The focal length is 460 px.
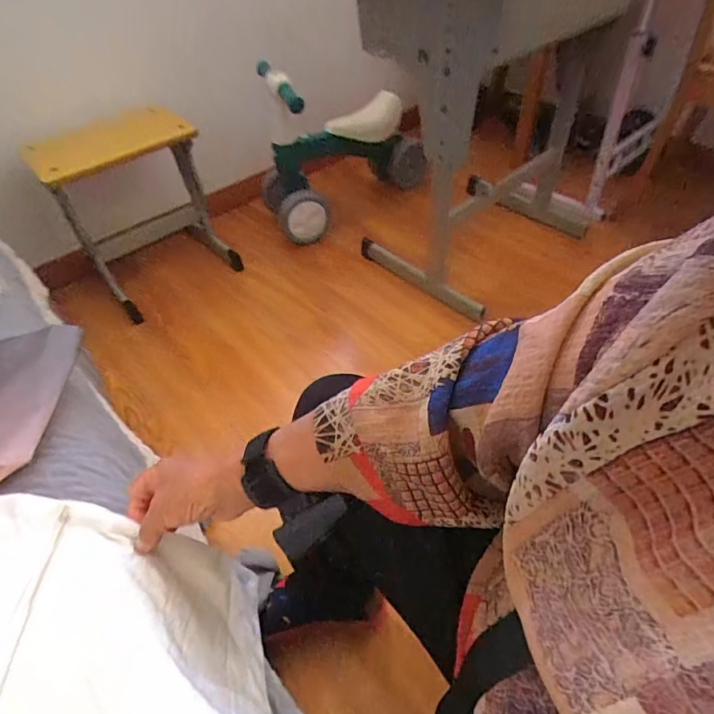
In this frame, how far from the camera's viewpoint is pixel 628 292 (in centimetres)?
20.5

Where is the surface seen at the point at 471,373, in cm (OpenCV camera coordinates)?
(7.0, 1.0, 28.1)

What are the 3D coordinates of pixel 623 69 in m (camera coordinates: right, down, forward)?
(0.710, -0.765, 1.225)

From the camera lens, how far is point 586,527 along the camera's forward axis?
201mm

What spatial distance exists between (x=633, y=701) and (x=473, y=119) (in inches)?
45.47

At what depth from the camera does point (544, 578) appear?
0.216 m

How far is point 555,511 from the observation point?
20.3cm

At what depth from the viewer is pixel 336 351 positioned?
111.1 cm

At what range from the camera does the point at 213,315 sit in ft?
4.079

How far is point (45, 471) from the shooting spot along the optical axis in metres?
0.447

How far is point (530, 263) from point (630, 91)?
53.7 cm

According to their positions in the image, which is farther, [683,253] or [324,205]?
[324,205]

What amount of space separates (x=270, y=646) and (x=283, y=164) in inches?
47.32

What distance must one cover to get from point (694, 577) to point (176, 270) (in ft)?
4.561

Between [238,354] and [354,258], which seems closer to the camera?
[238,354]

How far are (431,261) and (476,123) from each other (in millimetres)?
346

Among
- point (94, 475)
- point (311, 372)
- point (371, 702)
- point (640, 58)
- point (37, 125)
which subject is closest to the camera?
point (94, 475)

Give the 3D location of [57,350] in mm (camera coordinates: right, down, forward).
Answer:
(-355, -8, 546)

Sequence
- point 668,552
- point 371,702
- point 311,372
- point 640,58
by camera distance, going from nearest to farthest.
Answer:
point 668,552
point 371,702
point 311,372
point 640,58

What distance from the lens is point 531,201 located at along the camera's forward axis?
59.11 inches

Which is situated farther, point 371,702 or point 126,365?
point 126,365

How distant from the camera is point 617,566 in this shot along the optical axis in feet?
0.608
